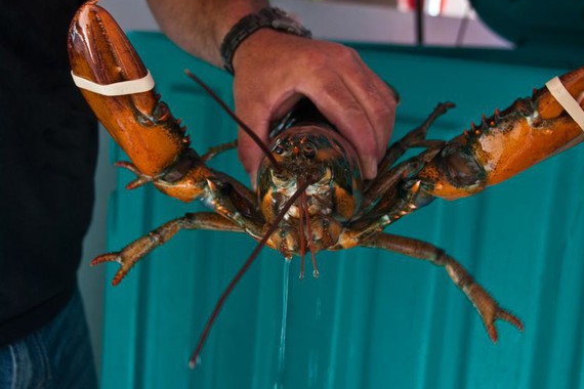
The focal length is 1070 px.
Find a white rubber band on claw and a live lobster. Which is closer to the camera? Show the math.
White rubber band on claw: at (116, 86), depth ≈ 75.8 cm
Live lobster: at (326, 160), depth ≈ 83.5 cm
Depths: 75.8 < 83.5
Closer: white rubber band on claw
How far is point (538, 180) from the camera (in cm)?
103.1
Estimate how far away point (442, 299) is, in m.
1.114
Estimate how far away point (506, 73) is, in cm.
102.5
